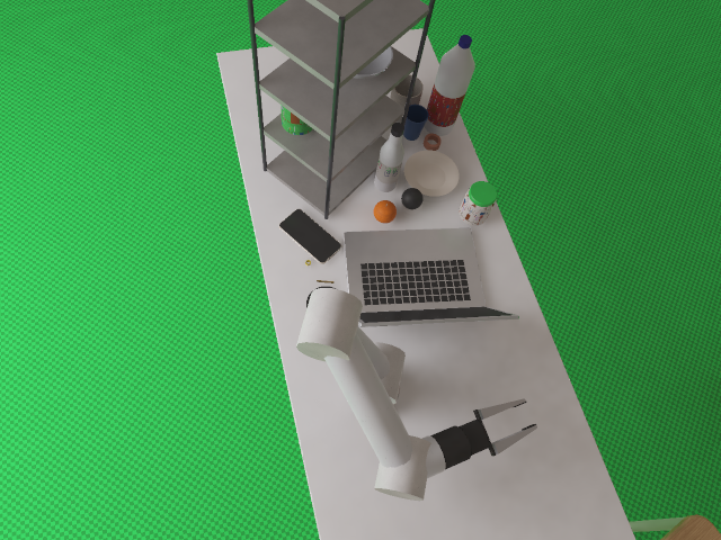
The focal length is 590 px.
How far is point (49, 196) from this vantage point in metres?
2.14

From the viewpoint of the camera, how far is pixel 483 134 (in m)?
2.46

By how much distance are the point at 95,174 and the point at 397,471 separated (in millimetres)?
1714

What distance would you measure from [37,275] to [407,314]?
4.587 ft

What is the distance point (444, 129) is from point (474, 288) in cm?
48.1

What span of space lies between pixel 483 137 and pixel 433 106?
93.1cm

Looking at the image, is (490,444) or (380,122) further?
(380,122)

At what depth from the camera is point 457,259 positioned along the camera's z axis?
1.49m

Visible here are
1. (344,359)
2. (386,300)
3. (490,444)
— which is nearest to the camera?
(344,359)

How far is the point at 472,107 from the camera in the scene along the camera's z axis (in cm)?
251.6

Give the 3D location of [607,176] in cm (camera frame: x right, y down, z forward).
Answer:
(102.4, -38.9, 242.4)

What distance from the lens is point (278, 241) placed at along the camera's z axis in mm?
1473

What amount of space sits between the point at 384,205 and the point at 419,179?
0.548ft

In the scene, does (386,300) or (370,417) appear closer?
(370,417)

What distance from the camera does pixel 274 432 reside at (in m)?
1.86

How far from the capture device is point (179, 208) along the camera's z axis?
217.1 cm

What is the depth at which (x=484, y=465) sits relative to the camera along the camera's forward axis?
1283mm

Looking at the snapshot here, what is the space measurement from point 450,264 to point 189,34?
176.3 centimetres

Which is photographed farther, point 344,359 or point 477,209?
point 477,209

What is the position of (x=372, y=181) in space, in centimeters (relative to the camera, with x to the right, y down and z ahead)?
(3.2, -23.8, 157.7)

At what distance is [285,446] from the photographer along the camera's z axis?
1842 mm

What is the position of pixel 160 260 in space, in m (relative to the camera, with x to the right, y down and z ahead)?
(-0.709, -0.034, 2.075)

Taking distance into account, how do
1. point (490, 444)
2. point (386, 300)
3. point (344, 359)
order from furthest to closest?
point (386, 300) → point (490, 444) → point (344, 359)
